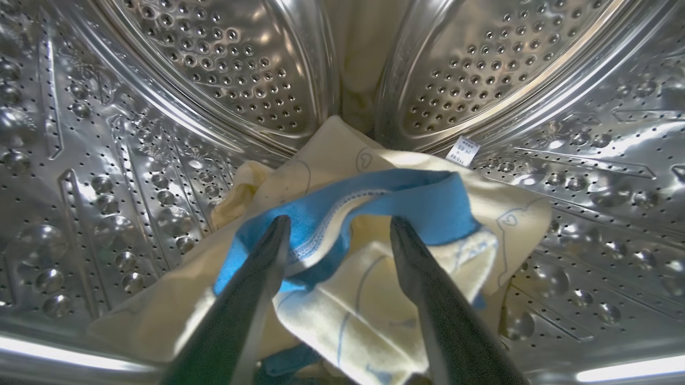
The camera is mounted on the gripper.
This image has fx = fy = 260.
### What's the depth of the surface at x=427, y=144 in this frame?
roughly 28.1 centimetres

